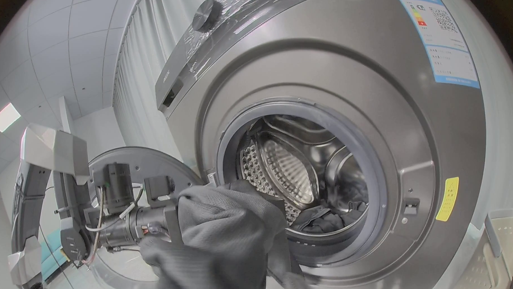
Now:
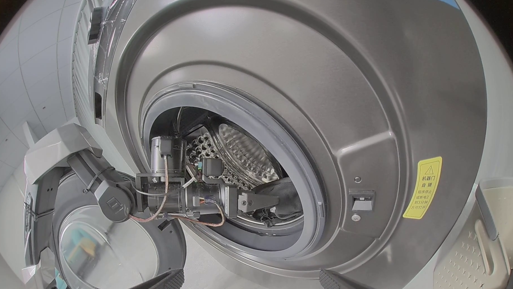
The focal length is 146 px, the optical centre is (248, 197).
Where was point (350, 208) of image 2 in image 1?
[402, 212]
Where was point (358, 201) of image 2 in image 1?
[408, 207]
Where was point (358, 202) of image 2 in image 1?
[408, 208]
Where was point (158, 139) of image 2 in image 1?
moved
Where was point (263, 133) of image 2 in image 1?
[358, 149]
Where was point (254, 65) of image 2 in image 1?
[362, 104]
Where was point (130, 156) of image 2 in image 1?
[191, 148]
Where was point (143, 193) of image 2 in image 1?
moved
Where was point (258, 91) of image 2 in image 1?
[360, 122]
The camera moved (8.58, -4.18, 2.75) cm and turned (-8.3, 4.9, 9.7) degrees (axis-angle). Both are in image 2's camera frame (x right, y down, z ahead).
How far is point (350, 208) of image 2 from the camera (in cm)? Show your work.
Match in image 1: (402, 212)
Lens distortion: too large to triangulate
Depth ≈ 11.5 cm
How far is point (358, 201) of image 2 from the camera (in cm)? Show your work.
Match in image 1: (408, 207)
Lens distortion: too large to triangulate
Depth ≈ 10.6 cm
